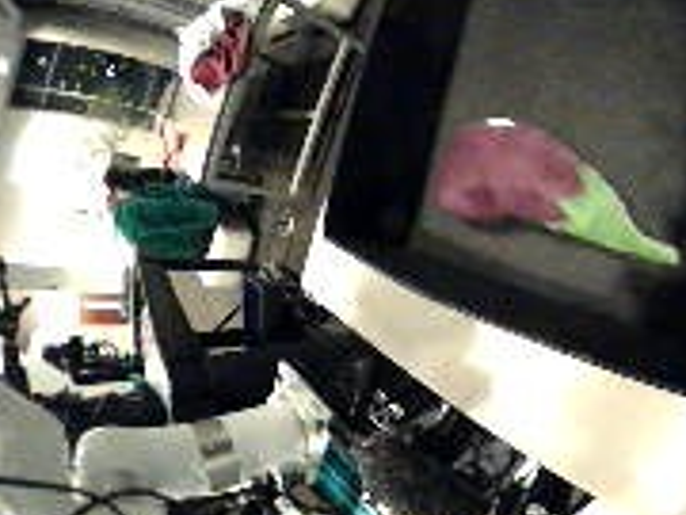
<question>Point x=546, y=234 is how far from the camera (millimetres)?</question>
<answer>234 millimetres</answer>
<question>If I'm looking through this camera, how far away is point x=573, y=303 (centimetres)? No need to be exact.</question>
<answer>21 centimetres</answer>
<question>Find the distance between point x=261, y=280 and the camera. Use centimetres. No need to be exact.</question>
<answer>135 centimetres</answer>
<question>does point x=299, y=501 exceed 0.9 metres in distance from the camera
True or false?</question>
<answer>false</answer>
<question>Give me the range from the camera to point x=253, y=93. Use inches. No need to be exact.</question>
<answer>95 inches</answer>
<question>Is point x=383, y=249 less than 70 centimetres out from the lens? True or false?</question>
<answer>true</answer>
